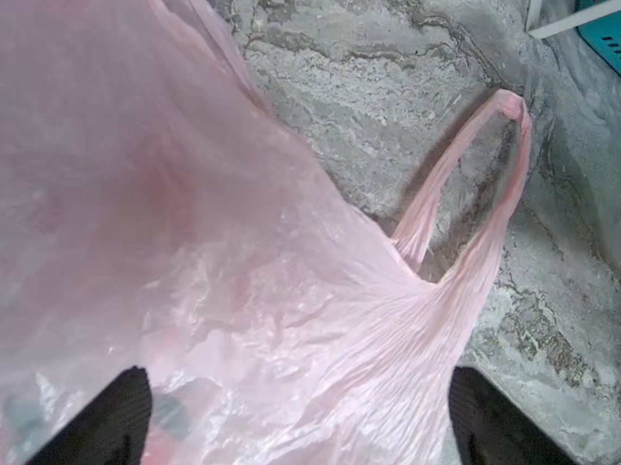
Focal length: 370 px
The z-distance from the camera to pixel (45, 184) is 14.0 cm.
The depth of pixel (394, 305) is 20.5 cm.
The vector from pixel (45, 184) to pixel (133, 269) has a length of 4.6 cm.
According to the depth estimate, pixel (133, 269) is 15.9 cm from the camera.
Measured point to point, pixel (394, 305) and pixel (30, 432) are 16.4 cm apart.
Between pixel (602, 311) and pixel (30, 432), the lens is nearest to pixel (30, 432).
